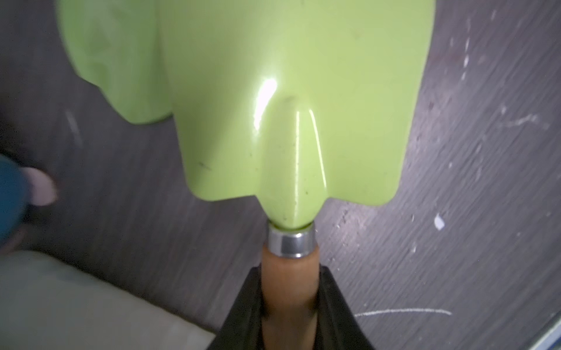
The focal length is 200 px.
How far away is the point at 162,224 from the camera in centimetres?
14.5

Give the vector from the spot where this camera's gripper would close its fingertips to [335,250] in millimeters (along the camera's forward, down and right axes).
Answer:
(46, 5, 36)

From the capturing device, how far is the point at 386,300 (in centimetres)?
14.6

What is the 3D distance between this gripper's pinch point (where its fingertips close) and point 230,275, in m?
0.074

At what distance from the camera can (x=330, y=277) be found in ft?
0.226

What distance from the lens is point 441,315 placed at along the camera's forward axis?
146 mm

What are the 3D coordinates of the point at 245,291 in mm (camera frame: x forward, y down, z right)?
(63, 37, -13)

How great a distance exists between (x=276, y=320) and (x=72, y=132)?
178 mm

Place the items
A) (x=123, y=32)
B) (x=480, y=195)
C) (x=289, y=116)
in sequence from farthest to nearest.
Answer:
1. (x=480, y=195)
2. (x=123, y=32)
3. (x=289, y=116)

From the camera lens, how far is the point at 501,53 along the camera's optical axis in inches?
4.52

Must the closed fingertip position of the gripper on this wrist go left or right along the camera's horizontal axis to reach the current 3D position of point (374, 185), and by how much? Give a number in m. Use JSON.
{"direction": "right", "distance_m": 0.028}

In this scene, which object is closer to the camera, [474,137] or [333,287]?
[333,287]

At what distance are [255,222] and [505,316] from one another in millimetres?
194

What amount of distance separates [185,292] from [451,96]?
0.227m

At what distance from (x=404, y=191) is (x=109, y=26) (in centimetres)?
20.0

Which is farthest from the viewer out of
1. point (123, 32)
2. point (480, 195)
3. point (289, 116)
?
point (480, 195)

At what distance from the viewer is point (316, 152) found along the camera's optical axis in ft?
0.197

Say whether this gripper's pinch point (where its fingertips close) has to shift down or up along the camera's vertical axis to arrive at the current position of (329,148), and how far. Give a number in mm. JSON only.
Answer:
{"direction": "up", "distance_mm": 56}

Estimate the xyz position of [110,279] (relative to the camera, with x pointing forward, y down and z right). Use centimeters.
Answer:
(15.6, 8.3, -13.9)

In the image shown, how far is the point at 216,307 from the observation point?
0.509ft

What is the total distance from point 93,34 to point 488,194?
0.850 feet

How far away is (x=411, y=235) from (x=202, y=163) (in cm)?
14.4

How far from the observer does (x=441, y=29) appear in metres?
0.114

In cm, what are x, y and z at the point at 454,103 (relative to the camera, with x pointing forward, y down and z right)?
(12.1, -3.8, 10.4)

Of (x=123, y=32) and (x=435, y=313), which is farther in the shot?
(x=435, y=313)

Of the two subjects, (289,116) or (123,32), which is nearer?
(289,116)

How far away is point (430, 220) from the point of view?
13.4 centimetres
